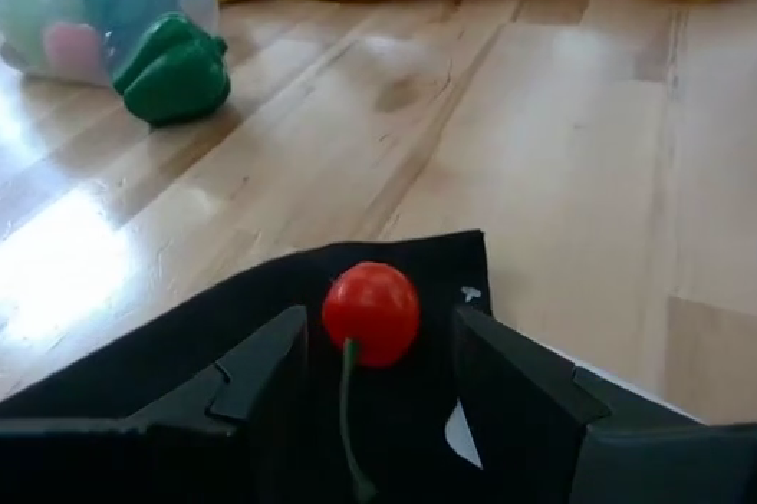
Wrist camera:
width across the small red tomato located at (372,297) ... 2 centimeters
